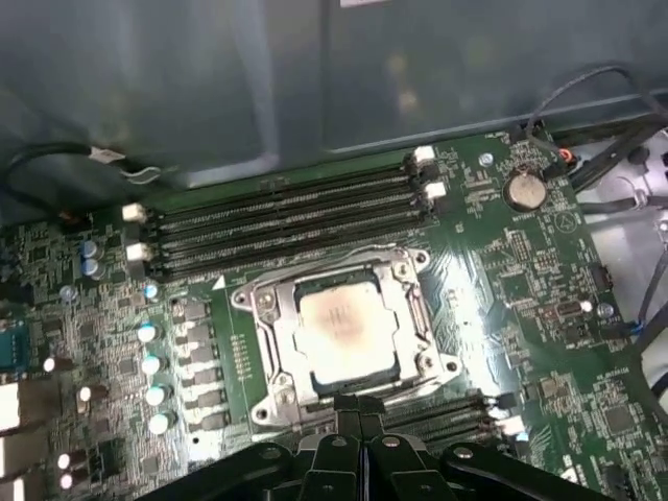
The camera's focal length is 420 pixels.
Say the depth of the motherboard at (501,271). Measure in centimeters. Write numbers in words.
Twenty-two centimetres.
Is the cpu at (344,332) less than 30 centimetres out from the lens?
Yes.
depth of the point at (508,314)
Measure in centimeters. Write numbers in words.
Twenty-one centimetres.
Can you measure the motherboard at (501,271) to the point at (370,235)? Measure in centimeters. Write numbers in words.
Seven centimetres.
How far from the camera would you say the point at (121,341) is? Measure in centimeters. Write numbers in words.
Twenty centimetres.
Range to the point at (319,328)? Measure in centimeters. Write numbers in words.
Twenty centimetres.
